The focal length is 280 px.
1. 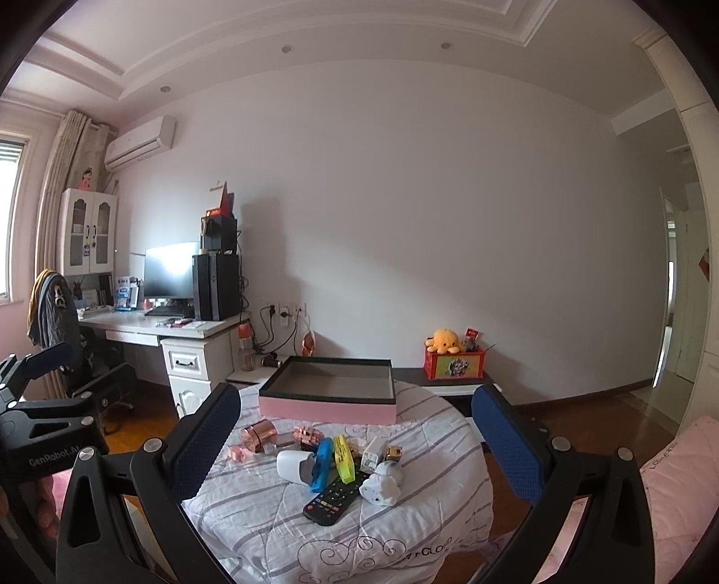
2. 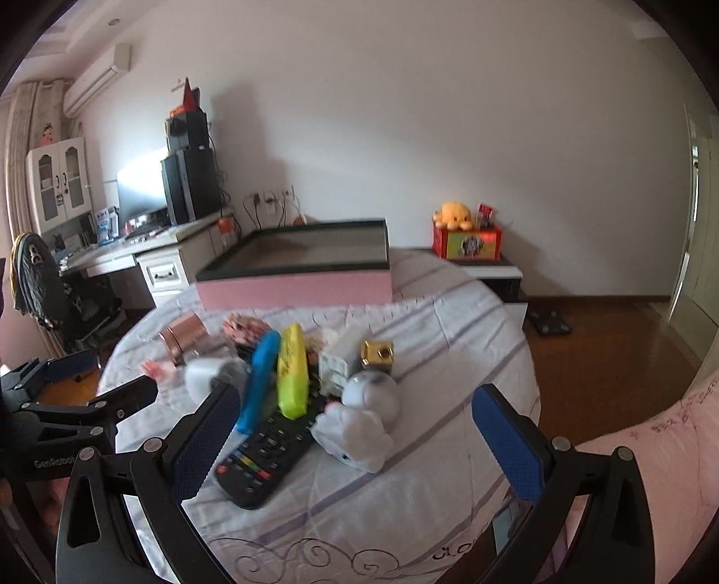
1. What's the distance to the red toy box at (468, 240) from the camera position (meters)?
1.20 m
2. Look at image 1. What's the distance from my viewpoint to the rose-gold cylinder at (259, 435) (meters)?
0.41 m
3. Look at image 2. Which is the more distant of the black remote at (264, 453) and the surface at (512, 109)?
the surface at (512, 109)
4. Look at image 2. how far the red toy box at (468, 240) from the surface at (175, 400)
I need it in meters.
1.28 m
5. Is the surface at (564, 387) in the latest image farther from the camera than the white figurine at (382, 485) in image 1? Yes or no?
yes
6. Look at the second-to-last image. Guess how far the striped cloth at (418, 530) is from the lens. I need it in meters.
0.25 m
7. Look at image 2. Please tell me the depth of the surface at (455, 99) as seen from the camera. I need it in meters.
1.04 m
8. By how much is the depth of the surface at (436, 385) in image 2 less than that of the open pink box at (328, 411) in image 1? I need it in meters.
0.29 m
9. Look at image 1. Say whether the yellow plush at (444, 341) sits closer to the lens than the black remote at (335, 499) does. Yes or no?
no
